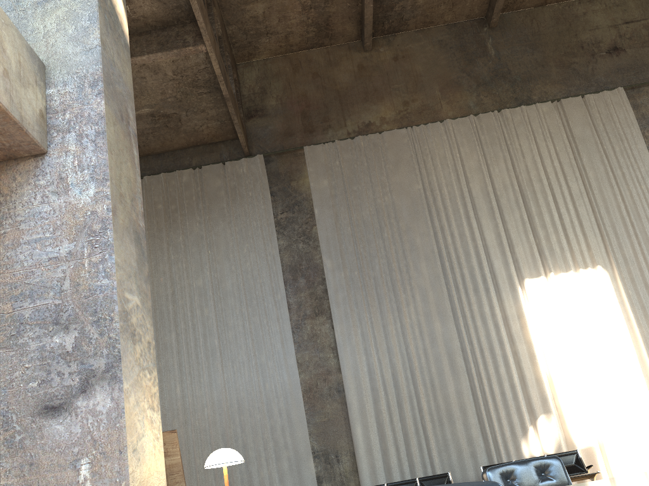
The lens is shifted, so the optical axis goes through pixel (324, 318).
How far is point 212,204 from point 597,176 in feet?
28.9

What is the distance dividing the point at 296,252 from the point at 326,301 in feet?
4.46

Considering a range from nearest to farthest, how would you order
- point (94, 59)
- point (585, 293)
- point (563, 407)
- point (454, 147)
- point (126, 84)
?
point (94, 59), point (126, 84), point (563, 407), point (585, 293), point (454, 147)

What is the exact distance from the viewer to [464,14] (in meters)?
14.0

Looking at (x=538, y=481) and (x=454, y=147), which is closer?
(x=538, y=481)

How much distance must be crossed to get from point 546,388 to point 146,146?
10537 mm

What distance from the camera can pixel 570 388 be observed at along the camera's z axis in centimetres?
1126

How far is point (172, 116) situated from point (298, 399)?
22.6ft

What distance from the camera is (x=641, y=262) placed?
39.0 ft

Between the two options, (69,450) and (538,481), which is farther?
(538,481)

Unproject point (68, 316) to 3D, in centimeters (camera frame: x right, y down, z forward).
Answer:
(-152, -1, 332)

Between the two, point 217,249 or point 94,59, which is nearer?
point 94,59

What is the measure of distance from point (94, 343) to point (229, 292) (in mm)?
9111

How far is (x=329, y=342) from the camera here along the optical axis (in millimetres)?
12028

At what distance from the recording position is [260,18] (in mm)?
13029

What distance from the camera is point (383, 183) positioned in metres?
12.8

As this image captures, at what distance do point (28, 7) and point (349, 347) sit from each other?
28.6ft

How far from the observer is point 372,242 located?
12387mm

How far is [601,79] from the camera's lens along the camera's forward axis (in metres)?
13.4

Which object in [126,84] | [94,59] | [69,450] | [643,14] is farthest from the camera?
[643,14]

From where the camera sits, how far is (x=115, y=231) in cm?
350

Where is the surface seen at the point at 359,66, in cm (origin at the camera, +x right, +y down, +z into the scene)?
(88, -632, 1398)

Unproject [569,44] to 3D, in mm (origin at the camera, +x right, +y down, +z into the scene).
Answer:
(6051, -6769, 13758)
